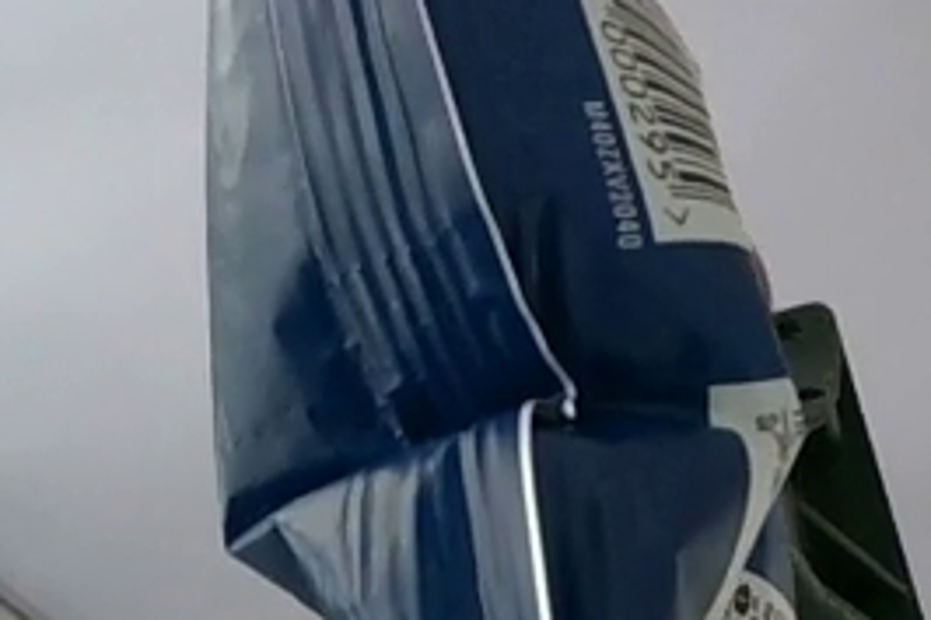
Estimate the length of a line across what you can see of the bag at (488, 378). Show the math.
True size ≈ 4.6 cm
Edge pixels: (214, 394), (784, 361)
Size in pixels = √((784 − 214)² + (394 − 361)²) = 571 px
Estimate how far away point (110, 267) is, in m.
0.784
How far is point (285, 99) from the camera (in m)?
0.103
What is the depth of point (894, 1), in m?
0.725
